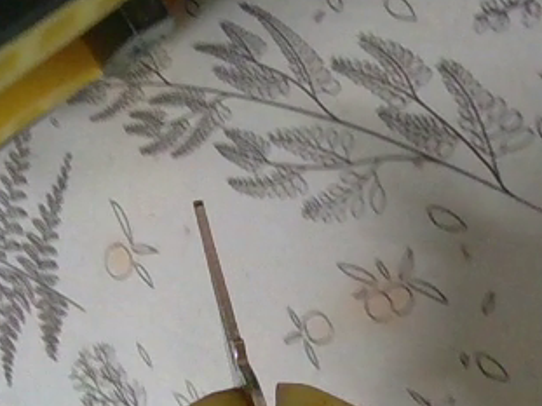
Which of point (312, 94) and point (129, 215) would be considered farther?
point (129, 215)

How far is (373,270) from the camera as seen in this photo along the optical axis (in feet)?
0.386

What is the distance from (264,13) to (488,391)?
79mm

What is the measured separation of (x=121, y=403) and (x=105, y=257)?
0.106 ft

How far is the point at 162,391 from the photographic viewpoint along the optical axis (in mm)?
144

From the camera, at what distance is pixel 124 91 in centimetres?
15.3

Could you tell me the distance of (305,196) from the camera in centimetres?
12.6

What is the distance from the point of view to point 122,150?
0.153 meters

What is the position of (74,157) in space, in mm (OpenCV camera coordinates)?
(-48, -11, 162)

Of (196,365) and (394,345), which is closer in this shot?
(394,345)

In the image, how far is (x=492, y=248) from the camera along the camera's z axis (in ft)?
0.349

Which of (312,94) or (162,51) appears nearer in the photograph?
(312,94)

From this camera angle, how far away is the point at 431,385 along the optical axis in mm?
111

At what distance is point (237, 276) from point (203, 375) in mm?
22

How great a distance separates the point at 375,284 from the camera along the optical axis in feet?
0.385

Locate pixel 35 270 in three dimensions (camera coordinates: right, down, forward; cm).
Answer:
(-5.9, 1.7, 16.9)

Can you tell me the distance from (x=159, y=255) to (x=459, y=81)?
0.072 m
